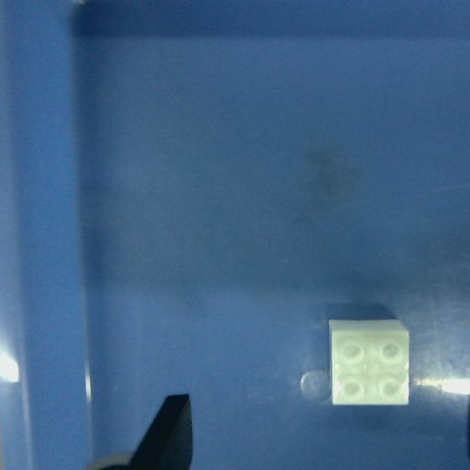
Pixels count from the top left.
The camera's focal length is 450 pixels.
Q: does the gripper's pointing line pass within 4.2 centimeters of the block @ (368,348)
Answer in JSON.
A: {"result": true}
